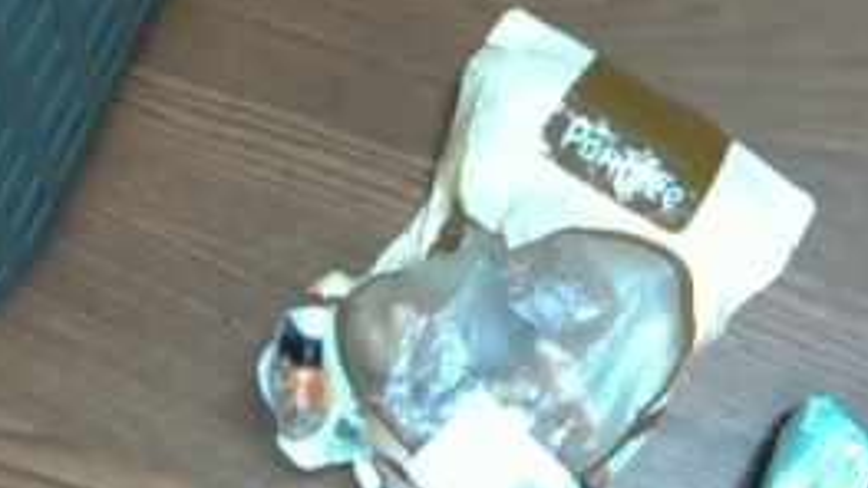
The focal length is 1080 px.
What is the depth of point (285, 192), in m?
0.464
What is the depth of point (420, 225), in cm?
44.4
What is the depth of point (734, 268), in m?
0.433
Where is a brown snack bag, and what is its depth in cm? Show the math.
Location: (470, 370)
Edges: (388, 248), (649, 427)
Size in the image = sqrt((649 - 388)^2 + (427 - 248)^2) = 316 px
Real size: about 12.2 cm
Depth = focal length * real size / size in the image = 1080 * 12.2 / 316 = 41.7 cm
